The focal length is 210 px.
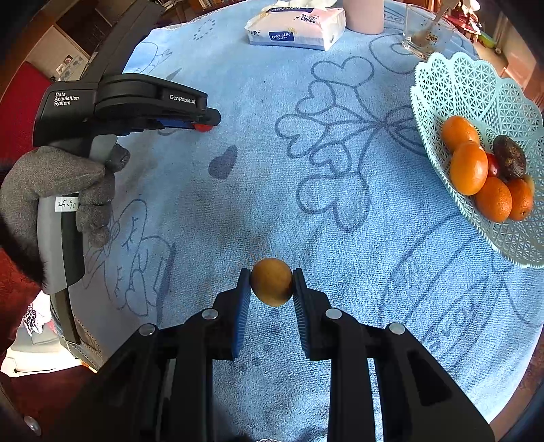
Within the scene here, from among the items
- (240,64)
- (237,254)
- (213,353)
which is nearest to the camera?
(213,353)

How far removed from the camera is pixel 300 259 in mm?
154

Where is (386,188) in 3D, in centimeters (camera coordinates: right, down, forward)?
(9.2, -2.7, 14.5)

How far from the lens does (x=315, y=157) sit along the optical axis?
168mm

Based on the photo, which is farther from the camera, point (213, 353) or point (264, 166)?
point (264, 166)

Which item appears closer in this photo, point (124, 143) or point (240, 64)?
point (240, 64)

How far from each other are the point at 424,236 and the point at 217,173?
19.0 cm

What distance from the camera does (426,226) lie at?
129mm

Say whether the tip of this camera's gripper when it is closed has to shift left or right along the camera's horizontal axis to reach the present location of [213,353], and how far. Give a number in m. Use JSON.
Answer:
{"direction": "left", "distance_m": 0.021}

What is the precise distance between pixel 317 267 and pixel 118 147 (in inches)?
6.84

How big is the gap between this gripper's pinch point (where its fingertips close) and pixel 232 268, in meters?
0.050

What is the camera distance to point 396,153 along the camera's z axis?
0.148 m

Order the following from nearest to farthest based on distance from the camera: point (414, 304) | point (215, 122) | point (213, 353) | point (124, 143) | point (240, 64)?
point (213, 353) → point (414, 304) → point (215, 122) → point (240, 64) → point (124, 143)

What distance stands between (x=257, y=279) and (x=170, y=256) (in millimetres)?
120

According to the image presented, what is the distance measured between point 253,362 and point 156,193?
19.7 centimetres

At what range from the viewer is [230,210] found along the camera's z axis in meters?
0.180

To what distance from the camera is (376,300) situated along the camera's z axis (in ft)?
0.429

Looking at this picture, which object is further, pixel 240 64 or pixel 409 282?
pixel 240 64

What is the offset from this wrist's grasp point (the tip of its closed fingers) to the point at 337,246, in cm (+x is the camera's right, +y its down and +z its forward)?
(4.9, -1.9, 1.8)

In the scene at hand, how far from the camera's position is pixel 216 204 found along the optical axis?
0.184 m

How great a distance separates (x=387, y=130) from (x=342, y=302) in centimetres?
15.2

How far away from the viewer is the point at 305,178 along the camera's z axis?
166mm

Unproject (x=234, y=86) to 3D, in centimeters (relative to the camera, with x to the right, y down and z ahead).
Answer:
(-4.3, -16.9, 21.6)

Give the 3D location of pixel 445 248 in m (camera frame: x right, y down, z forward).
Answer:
(0.139, 0.020, 0.121)

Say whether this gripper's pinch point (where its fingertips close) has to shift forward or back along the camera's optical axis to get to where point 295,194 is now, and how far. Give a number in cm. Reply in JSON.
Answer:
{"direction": "forward", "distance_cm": 3.7}

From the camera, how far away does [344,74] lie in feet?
0.578

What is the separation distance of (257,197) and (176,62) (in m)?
0.350
